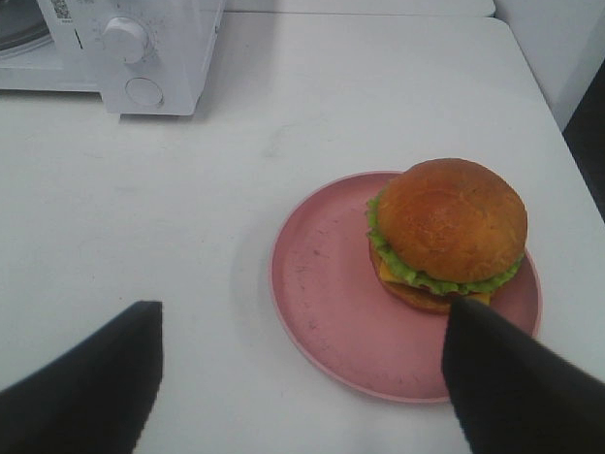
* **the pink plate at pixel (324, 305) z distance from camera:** 38.7 cm
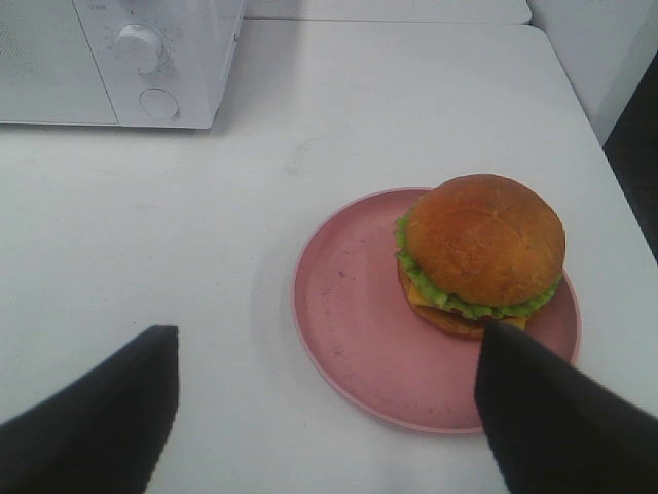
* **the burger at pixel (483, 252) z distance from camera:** 32.3 cm
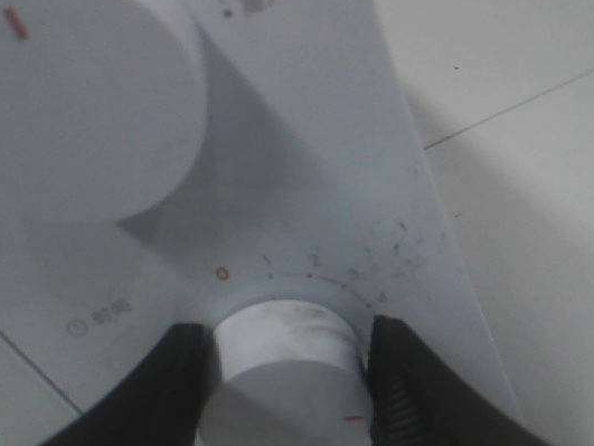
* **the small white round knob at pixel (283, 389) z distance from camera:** 10.9 cm
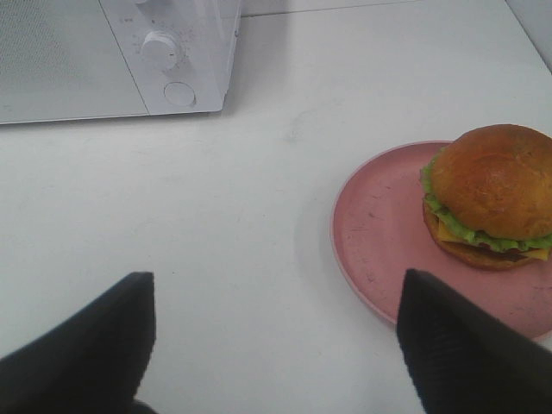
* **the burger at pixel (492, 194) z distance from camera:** 30.9 cm
